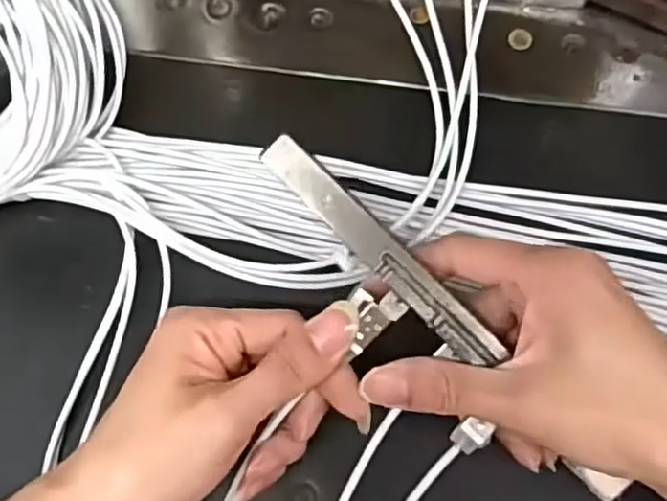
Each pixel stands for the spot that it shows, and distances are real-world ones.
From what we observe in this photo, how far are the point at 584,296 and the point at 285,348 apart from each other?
117 millimetres

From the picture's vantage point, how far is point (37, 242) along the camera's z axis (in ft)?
1.21

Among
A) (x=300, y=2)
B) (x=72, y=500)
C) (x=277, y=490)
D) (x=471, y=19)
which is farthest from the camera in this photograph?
(x=300, y=2)

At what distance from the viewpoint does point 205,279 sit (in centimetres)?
36.2

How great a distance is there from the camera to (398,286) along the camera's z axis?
0.29 metres

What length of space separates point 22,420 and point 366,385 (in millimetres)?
186

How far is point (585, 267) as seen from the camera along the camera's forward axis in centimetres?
26.8

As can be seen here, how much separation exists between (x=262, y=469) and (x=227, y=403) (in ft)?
0.16

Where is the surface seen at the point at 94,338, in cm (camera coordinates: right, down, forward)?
(-12.0, 4.4, 34.6)

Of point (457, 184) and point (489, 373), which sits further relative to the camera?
point (457, 184)

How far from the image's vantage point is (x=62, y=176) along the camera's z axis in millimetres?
365

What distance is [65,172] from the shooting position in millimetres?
366

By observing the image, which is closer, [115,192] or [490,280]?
[490,280]

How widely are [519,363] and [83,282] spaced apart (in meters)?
0.22

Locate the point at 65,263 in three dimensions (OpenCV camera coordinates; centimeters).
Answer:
(-14.2, 0.7, 36.4)

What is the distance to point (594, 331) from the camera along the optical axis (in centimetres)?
26.4

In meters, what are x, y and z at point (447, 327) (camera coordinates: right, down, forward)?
(0.046, 0.031, 0.290)

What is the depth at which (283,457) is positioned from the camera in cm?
30.4

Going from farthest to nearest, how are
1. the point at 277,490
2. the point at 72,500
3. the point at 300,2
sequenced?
the point at 300,2 → the point at 277,490 → the point at 72,500

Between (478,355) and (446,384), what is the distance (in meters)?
0.02

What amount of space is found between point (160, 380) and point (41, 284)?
0.12 m

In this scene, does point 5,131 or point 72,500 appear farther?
point 5,131

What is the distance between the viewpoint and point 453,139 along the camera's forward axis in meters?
0.36
